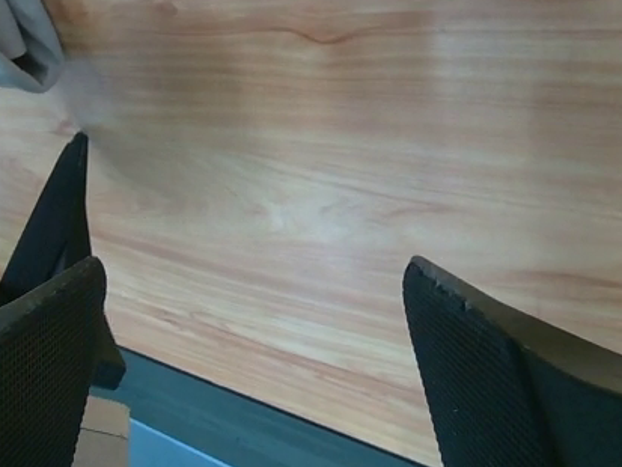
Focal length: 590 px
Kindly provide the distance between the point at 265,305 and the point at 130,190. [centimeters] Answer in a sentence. I'd say 9 cm.
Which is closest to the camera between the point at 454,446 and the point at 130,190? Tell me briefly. Looks like the point at 454,446.
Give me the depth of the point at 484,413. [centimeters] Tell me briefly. 10 cm.
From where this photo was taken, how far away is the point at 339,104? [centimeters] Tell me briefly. Around 19 cm.
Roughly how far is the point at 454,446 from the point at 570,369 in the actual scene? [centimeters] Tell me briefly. 4 cm or so.
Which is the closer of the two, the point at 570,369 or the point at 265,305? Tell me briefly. Closer: the point at 570,369
